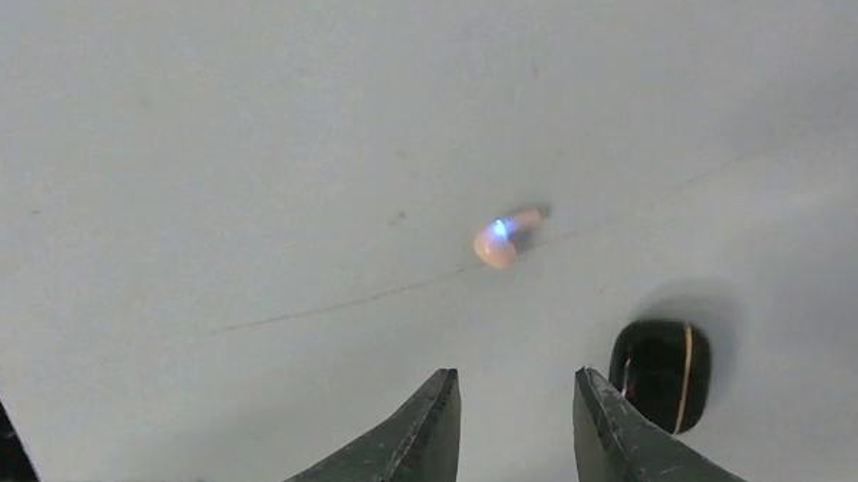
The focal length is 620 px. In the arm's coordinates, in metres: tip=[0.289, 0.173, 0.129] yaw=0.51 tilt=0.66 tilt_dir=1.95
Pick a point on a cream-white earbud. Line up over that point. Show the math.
Cream-white earbud: at (494, 240)
Where the gripper would land: (489, 286)
Gap right in the picture ≈ 0.002 m
Gap up in the picture ≈ 0.020 m
Picture right, in the arm's axes = (cos(yaw), sin(yaw)) = (cos(0.51), sin(0.51)) = (0.873, 0.488)
Picture up, in the arm's axes = (-sin(yaw), cos(yaw)) = (-0.488, 0.873)
Move = gap right × picture right + gap up × picture up = 0.002 × (0.873, 0.488) + 0.020 × (-0.488, 0.873) = (-0.008, 0.018) m
Goal = tip + move = (0.289, 0.173) + (-0.008, 0.018) = (0.281, 0.191) m
Distance to move = √((-0.008)² + 0.018²) = 0.01970 m
Lined up already (within 0.02 m)? 0.01970 < 0.02, so yes
